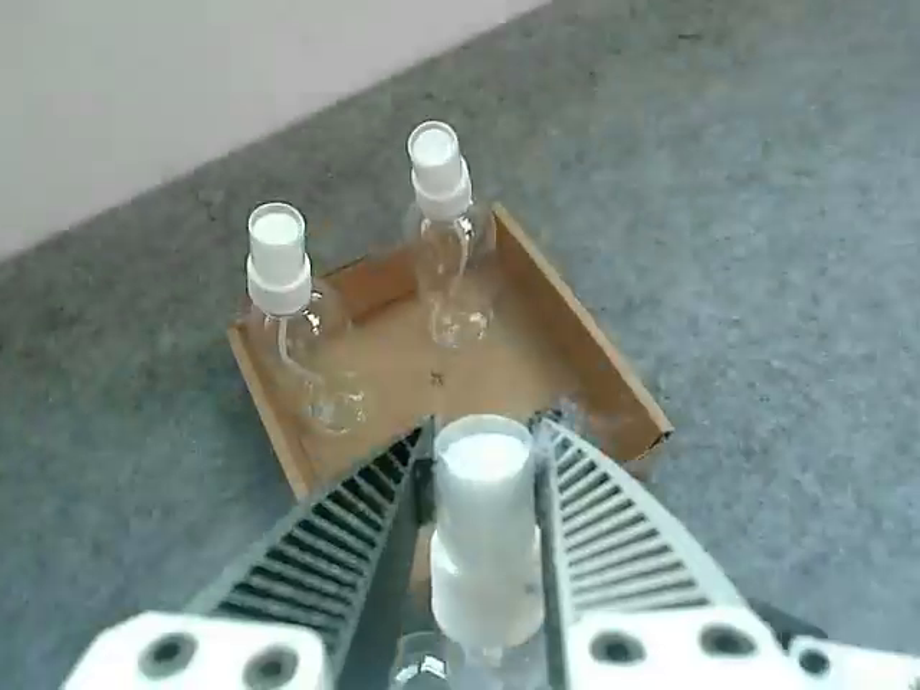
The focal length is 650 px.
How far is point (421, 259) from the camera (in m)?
0.30
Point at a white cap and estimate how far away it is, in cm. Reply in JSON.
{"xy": [279, 281], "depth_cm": 23.0}
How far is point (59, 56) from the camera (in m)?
0.34
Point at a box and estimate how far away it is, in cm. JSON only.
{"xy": [544, 351], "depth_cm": 35.0}
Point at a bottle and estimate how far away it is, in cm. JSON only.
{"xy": [449, 229], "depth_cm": 27.5}
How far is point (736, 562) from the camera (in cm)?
29.3
